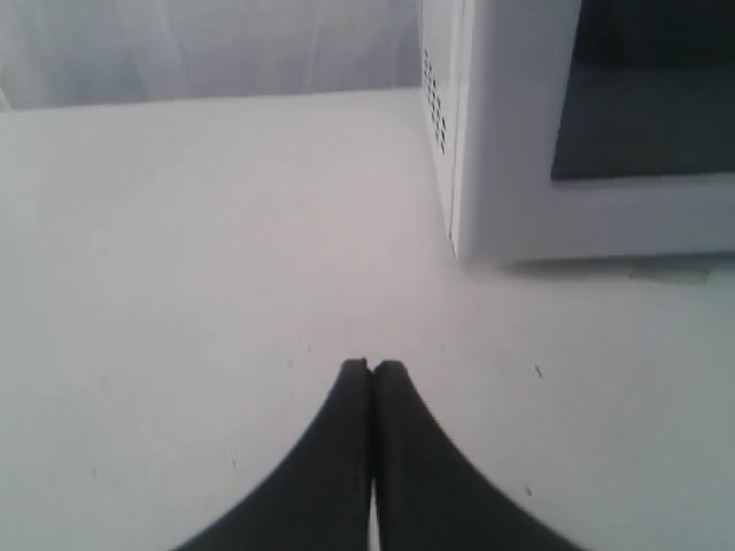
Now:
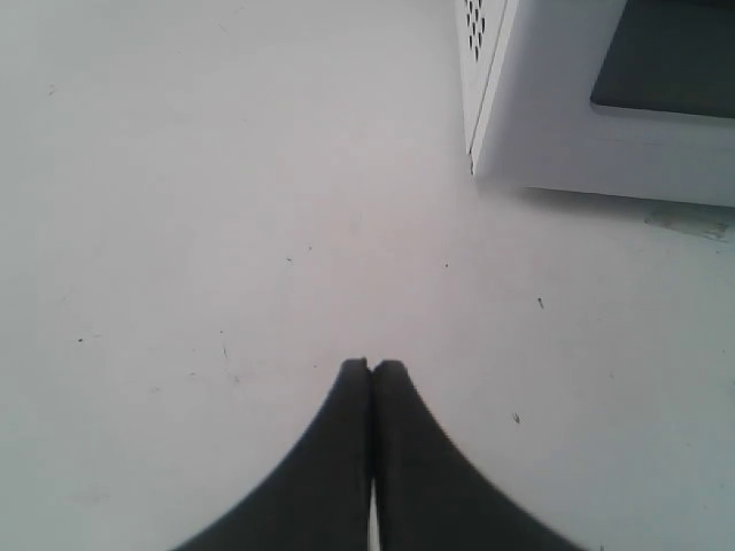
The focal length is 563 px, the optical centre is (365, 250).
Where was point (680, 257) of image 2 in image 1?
[668, 310]
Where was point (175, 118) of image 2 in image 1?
[173, 242]
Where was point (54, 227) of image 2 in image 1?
[65, 363]
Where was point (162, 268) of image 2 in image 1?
[169, 388]
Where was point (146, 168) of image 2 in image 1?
[149, 293]
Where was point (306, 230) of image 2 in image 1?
[303, 331]
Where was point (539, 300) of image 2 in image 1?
[536, 369]
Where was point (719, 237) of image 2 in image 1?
[705, 282]
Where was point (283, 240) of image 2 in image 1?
[282, 344]
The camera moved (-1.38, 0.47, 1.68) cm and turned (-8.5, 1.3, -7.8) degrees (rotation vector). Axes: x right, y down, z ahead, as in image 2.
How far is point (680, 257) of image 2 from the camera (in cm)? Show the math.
Match in image 1: (668, 310)
Lens distortion: small
Without the rotation = (668, 310) rotated by (8.5, -1.3, 7.8) degrees = (644, 265)
Disparity in x = 644 - 680 = -36 px
Pixels from centre = 644 - 365 = 279 px
Depth = (focal length * move right - pixels from centre * move ahead) / disparity = (563 * (-1.38) - 279 * 1.68) / (-36) = (-776.94 - 468.72) / (-36) = -1245.66 / (-36) = 34.6 cm
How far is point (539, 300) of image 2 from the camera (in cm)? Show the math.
Match in image 1: (536, 369)
Lens distortion: small
Without the rotation = (536, 369) rotated by (8.5, -1.3, 7.8) degrees = (507, 304)
Disparity in x = 507 - 539 = -32 px
Pixels from centre = 507 - 365 = 142 px
Depth = (focal length * move right - pixels from centre * move ahead) / disparity = (563 * (-1.38) - 142 * 1.68) / (-32) = (-776.94 - 238.56) / (-32) = -1015.5 / (-32) = 31.7 cm
